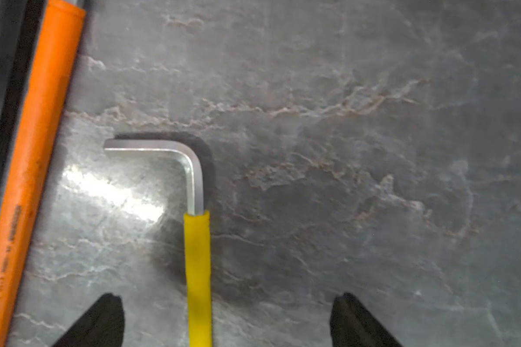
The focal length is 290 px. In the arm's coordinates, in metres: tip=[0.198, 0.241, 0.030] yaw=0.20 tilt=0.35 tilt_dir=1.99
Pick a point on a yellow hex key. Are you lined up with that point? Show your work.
Yellow hex key: at (198, 276)
Spot straight below the gripper: (227, 280)
Gap right in the image ≈ -0.011 m
Gap up in the image ≈ 0.004 m
Image right, in the arm's axes = (cos(yaw), sin(yaw)) = (cos(0.20), sin(0.20)) = (0.980, 0.199)
Image up, in the arm's axes = (-sin(yaw), cos(yaw)) = (-0.199, 0.980)
Move = gap right × image right + gap up × image up = -0.011 × (0.980, 0.199) + 0.004 × (-0.199, 0.980) = (-0.012, 0.002) m
New position = tip + move = (0.198, 0.241) + (-0.012, 0.002) = (0.186, 0.243) m
Distance to move = √((-0.012)² + 0.002²) = 0.012 m
Lined up (within 0.02 m)? 0.012 < 0.02, so yes
